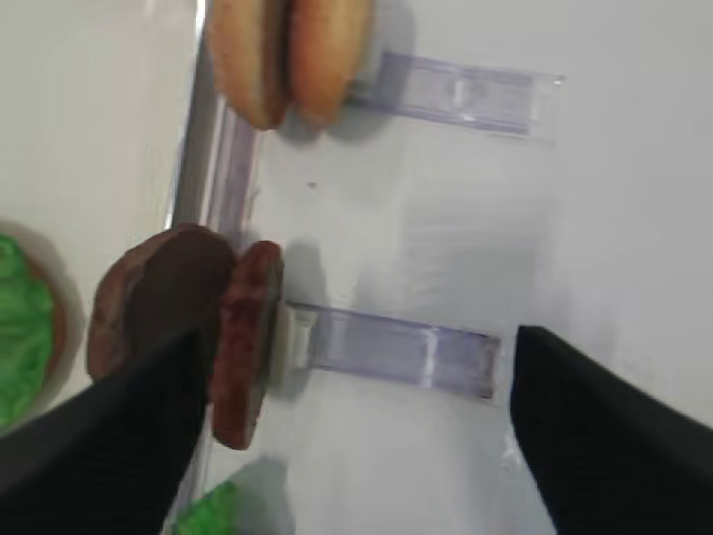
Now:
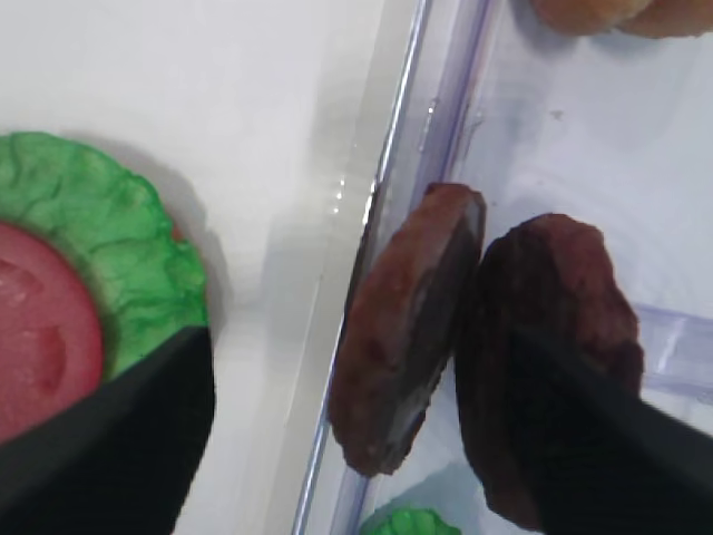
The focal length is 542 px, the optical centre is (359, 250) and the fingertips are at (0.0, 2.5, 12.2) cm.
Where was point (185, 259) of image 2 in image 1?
[37, 291]
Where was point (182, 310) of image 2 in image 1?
[35, 327]
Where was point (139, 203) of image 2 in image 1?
[8, 255]
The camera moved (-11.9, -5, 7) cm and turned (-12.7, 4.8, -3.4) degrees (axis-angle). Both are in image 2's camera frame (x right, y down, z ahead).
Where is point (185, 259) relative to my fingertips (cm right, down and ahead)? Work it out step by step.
Same point in image 1: (37, 291)
Lens distortion: small
Without the rotation = (37, 291) rotated by (12.7, -4.8, 3.4) degrees = (-31, 147)
Shift in x = -31 - 185 = -216 px
Pixels from centre = -31 - 359 = -390 px
Depth = (focal length * move right - pixels from centre * move ahead) / shift = (542 * (-11.9) - (-390) * 7) / (-216) = (-6449.8 - (-2730)) / (-216) = -3719.8 / (-216) = 17.2 cm
Right of the camera = (x - centre x) * depth / focal length = (185 - 359) * 17.2 / 542 = -5.5 cm
Down from the camera = (y - centre y) * depth / focal length = (259 - 250) * 17.2 / 542 = 0.3 cm
Offset = (right, down, depth) - fingertips = (-5.5, 0.3, 17.2) - (0.0, 2.5, 12.2) = (-5.5, -2.2, 5.0) cm
Would closing now pinch that exact spot? no
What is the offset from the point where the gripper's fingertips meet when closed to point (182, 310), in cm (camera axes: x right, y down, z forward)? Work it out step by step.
Same point in image 1: (35, 327)
Lens distortion: small
Without the rotation = (35, 327) rotated by (12.7, -4.8, 3.4) degrees = (-30, 185)
Shift in x = -30 - 182 = -212 px
Pixels from centre = -30 - 359 = -389 px
Depth = (focal length * move right - pixels from centre * move ahead) / shift = (542 * (-11.9) - (-389) * 7) / (-212) = (-6449.8 - (-2723)) / (-212) = -3726.8 / (-212) = 17.6 cm
Right of the camera = (x - centre x) * depth / focal length = (182 - 359) * 17.6 / 542 = -5.7 cm
Down from the camera = (y - centre y) * depth / focal length = (310 - 250) * 17.6 / 542 = 1.9 cm
Offset = (right, down, depth) - fingertips = (-5.7, 1.9, 17.6) - (0.0, 2.5, 12.2) = (-5.7, -0.6, 5.4) cm
Would closing now pinch that exact spot? no
